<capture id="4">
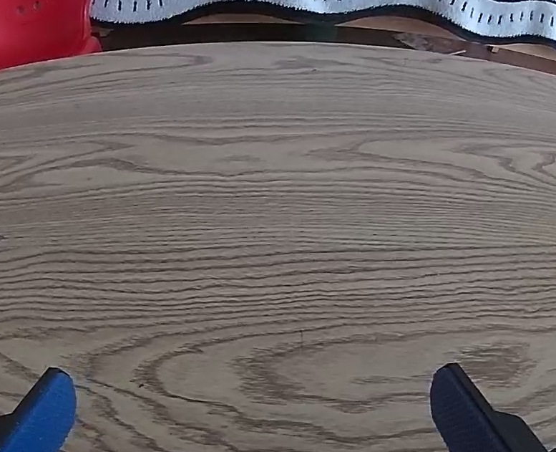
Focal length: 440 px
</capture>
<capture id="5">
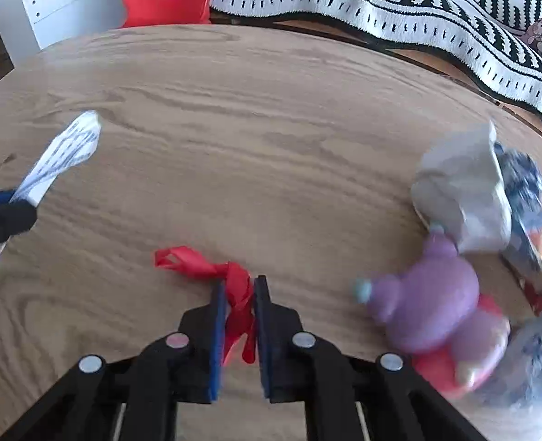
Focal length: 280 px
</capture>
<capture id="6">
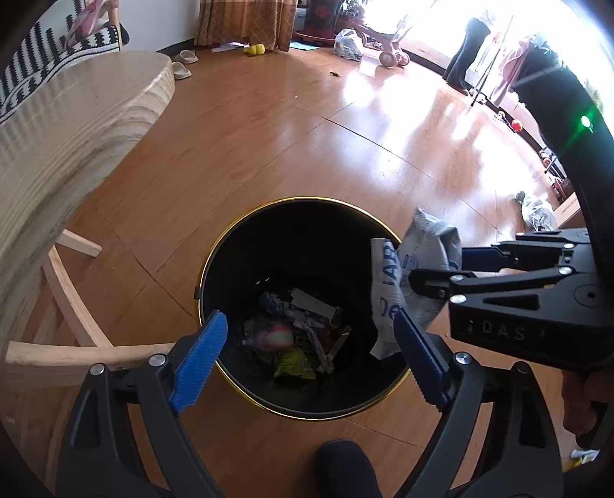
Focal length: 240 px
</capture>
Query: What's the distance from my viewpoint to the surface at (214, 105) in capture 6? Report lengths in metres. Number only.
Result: 0.799
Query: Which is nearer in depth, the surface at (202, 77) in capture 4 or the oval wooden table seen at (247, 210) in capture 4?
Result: oval wooden table seen at (247, 210) in capture 4
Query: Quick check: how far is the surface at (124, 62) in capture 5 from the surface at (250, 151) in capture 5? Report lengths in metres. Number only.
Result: 0.217
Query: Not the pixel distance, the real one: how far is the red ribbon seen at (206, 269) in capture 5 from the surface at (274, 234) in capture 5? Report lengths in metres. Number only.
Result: 0.042
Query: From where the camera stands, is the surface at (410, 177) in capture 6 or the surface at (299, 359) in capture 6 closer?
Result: surface at (299, 359) in capture 6
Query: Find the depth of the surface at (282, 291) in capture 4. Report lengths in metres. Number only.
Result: 0.238
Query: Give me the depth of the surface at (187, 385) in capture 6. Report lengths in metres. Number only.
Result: 0.065
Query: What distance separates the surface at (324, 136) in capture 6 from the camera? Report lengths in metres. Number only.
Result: 0.760
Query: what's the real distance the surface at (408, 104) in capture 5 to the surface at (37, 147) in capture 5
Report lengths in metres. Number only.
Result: 0.344
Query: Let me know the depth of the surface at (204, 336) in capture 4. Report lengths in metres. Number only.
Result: 0.216
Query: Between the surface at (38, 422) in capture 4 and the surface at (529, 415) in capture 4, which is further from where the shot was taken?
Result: surface at (529, 415) in capture 4
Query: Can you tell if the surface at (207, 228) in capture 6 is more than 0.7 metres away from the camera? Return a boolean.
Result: False
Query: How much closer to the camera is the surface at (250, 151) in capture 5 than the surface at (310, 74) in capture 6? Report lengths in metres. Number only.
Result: 0.889
